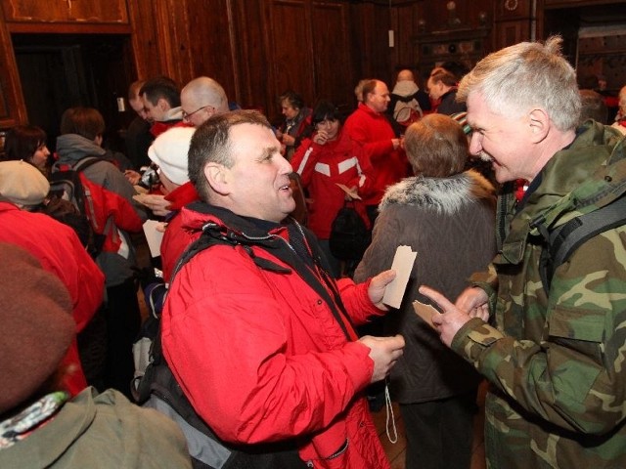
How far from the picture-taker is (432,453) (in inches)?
89.0

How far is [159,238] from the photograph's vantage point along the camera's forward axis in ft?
8.68

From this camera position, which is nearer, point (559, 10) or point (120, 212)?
point (120, 212)

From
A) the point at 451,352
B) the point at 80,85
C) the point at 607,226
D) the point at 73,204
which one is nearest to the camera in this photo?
the point at 607,226

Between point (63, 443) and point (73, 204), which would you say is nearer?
point (63, 443)

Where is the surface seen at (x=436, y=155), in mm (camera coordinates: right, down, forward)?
(518, -330, 2119)

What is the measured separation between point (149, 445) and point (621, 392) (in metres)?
1.03

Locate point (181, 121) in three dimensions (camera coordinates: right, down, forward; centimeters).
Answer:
(-93, -80, 359)

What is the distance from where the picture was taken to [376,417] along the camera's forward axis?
320 cm

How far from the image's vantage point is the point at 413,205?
6.84ft

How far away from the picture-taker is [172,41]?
20.5 ft

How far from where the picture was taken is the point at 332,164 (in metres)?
4.16

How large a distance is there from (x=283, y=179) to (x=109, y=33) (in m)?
5.13

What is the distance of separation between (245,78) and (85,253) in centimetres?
525

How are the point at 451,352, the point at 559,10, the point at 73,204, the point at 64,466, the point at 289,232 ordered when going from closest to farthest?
the point at 64,466, the point at 289,232, the point at 451,352, the point at 73,204, the point at 559,10

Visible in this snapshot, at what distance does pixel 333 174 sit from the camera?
416 cm

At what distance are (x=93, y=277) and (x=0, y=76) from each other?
3.64 metres

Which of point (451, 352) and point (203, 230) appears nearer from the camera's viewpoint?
point (203, 230)

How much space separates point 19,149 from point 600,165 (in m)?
3.40

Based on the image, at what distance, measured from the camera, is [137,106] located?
483 cm

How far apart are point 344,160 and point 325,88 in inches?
184

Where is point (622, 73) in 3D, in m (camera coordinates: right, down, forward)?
(5.62, -2.92, 9.19)

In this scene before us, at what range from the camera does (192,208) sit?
1.46 metres
